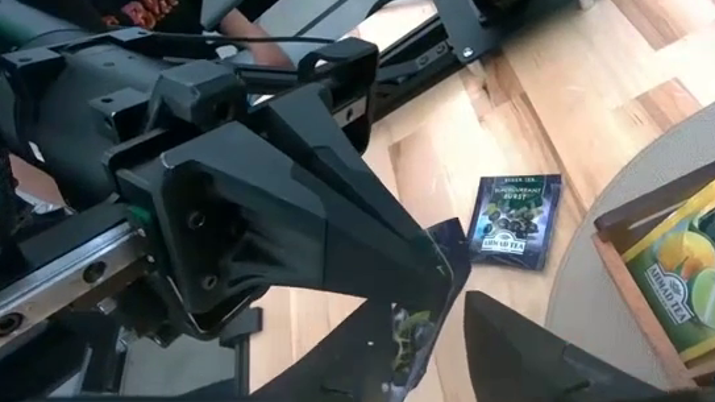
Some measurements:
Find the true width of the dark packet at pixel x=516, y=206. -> 6.2 centimetres
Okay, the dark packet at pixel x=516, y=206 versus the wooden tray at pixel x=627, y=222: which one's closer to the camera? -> the wooden tray
